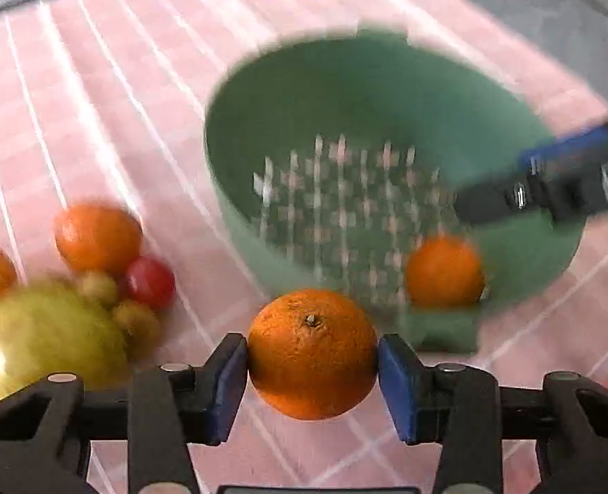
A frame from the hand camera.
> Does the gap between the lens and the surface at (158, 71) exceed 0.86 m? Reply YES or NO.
NO
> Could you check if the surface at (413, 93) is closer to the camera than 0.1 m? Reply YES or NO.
NO
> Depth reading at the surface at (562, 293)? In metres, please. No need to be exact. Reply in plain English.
The depth is 0.30 m.
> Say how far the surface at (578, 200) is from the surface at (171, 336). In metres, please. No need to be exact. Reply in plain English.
Roughly 0.20 m in a straight line.
